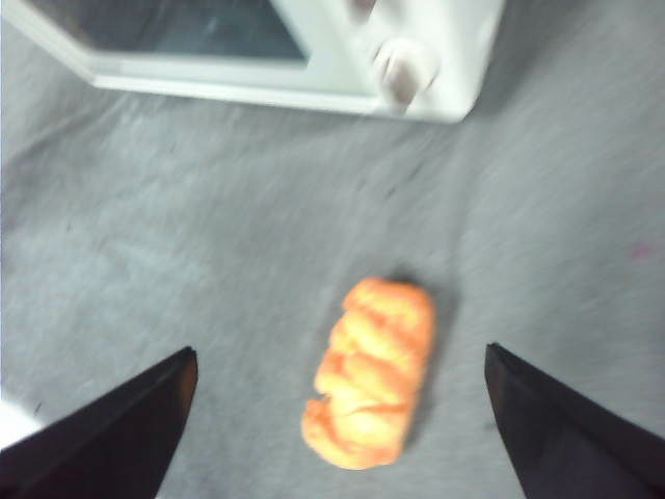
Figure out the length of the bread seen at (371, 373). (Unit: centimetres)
Looks like 10.6 centimetres.
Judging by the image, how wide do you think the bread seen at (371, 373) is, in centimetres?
About 5.9 centimetres.
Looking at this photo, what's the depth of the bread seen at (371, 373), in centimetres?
Somewhere near 25.1 centimetres.
